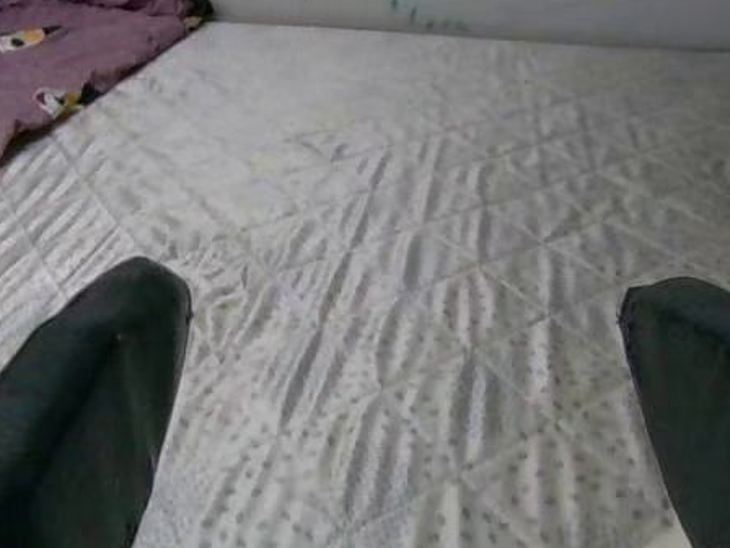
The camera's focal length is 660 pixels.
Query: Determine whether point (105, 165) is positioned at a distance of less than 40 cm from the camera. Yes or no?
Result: no
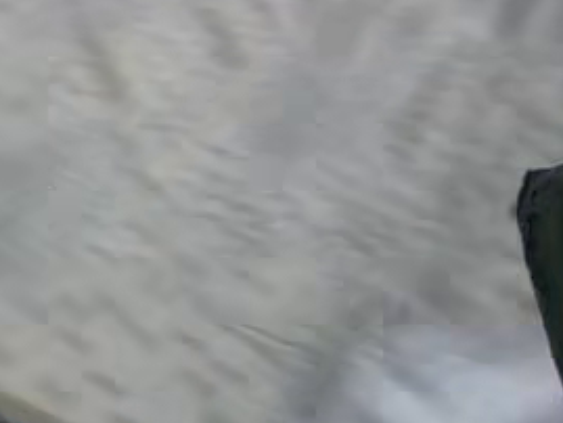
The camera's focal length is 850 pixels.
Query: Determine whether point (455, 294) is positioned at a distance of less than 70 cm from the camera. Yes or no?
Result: yes
